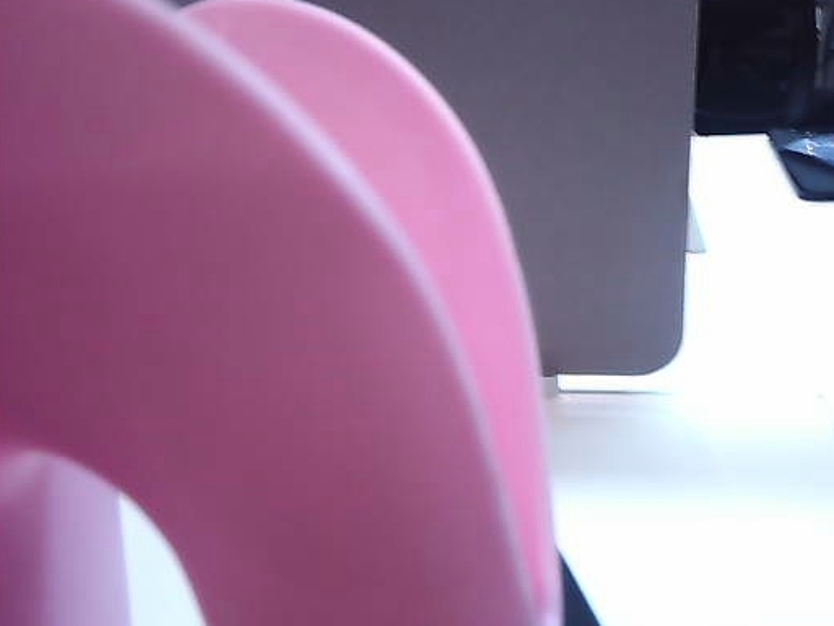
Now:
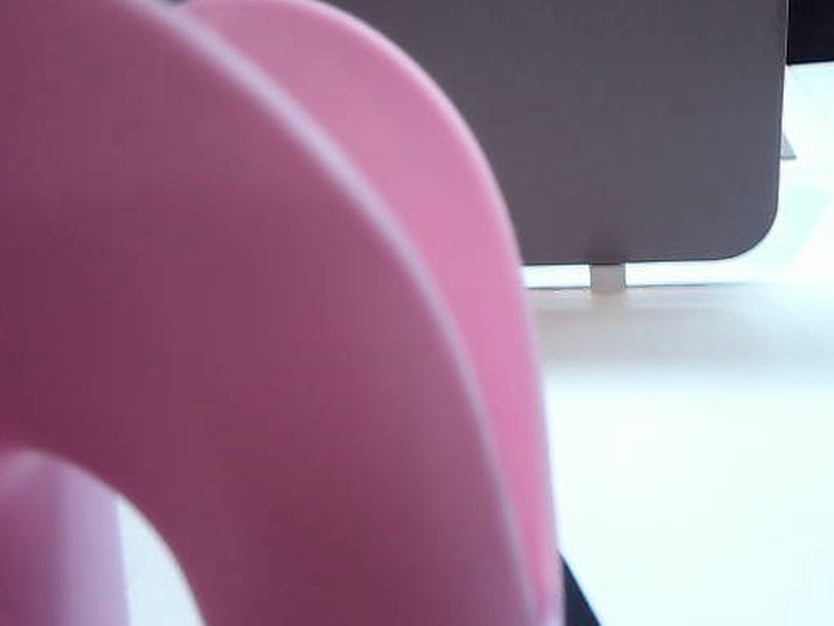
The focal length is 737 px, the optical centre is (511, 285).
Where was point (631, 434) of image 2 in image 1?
[565, 549]
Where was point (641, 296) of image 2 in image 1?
[572, 402]
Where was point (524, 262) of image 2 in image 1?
hidden
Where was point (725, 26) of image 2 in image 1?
[645, 200]
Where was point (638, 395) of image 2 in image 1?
[570, 509]
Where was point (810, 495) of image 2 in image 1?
[702, 609]
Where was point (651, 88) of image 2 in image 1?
[584, 243]
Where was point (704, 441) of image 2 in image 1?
[623, 556]
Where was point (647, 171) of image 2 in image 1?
[580, 305]
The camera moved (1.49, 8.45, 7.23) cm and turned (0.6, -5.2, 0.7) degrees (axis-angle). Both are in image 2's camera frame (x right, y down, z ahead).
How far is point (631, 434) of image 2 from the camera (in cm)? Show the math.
In image 1: (565, 549)
Lens distortion: small
Without the rotation = (565, 549) rotated by (-0.6, 5.2, -0.7) degrees = (637, 560)
Shift in y = 560 - 434 = 126 px
Pixels from centre = 560 - 285 = 275 px
Depth = (focal length × move down - pixels from centre × move ahead) / shift = (737 × 8.45 - 275 × 7.23) / 126 = (6227.65 - 1988.25) / 126 = 4239.4 / 126 = 33.6 cm
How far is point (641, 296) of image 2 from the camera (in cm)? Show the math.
In image 1: (572, 402)
Lens distortion: small
Without the rotation = (572, 402) rotated by (-0.6, 5.2, -0.7) degrees = (642, 410)
Shift in y = 410 - 296 = 114 px
Pixels from centre = 410 - 285 = 125 px
Depth = (focal length × move down - pixels from centre × move ahead) / shift = (737 × 8.45 - 125 × 7.23) / 114 = (6227.65 - 903.75) / 114 = 5323.9 / 114 = 46.7 cm
